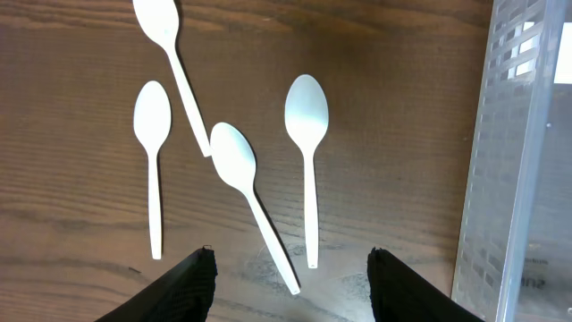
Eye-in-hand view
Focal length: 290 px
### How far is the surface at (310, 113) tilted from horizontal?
3°

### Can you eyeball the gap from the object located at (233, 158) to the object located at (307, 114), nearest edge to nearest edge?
1.4 centimetres

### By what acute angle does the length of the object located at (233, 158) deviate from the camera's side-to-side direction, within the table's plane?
63°

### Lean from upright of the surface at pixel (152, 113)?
88°

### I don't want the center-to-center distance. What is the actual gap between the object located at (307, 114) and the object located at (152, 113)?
10.7 centimetres

